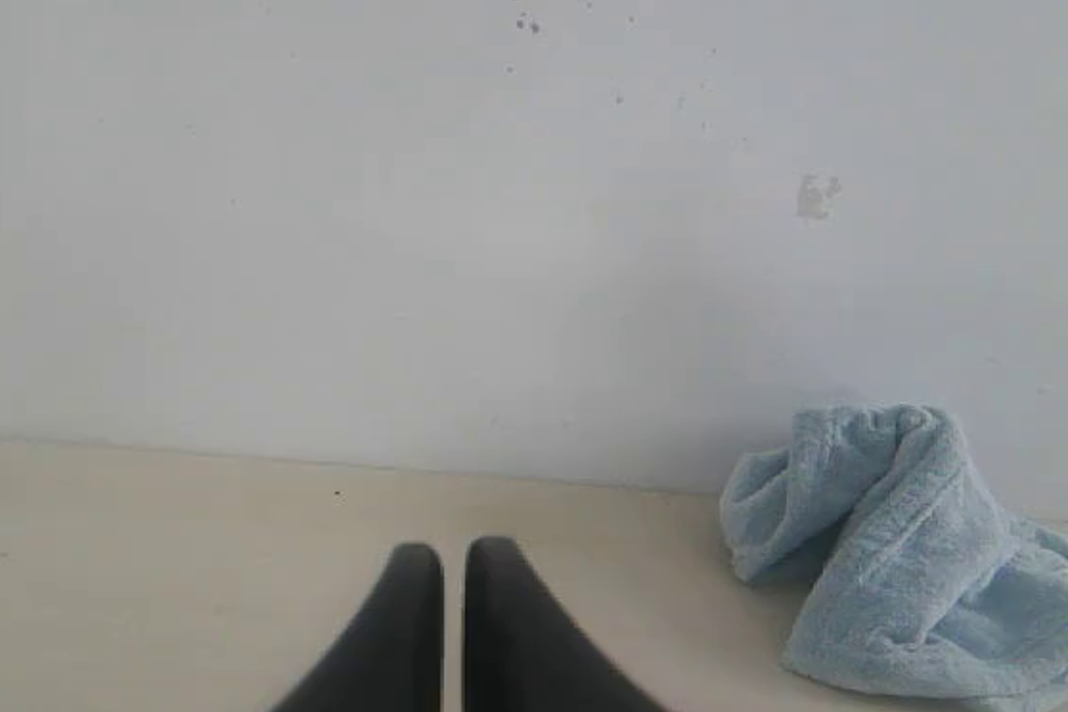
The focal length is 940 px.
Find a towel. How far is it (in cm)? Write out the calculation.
Position in the image: (938, 598)
Opposite edges: (893, 408), (893, 693)
Span in pixels = 693 - 408 = 285 px
Physical span ~ 14.9 cm
Depth = focal length * physical span / span in pixels = 940 * 14.9 / 285 = 49.1 cm
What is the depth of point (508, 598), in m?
0.098
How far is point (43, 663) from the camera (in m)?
0.461
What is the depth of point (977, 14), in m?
0.599
